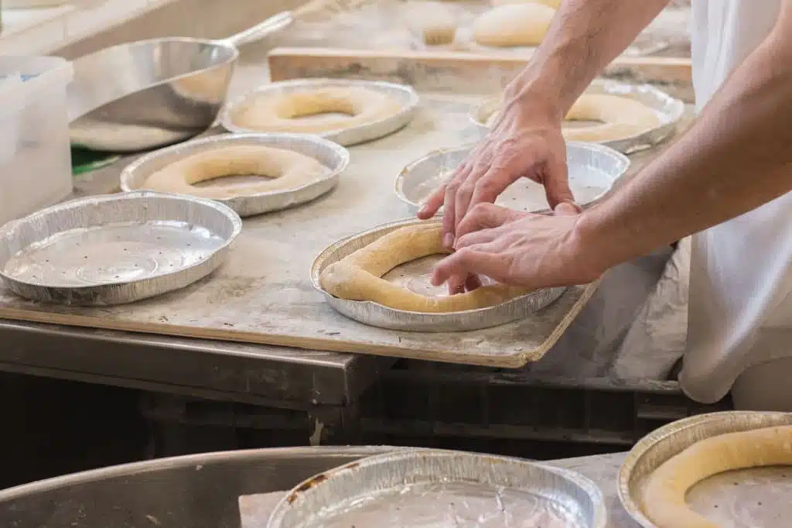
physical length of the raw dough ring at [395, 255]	0.2 m
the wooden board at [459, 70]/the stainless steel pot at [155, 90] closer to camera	the stainless steel pot
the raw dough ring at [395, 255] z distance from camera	1.7 m
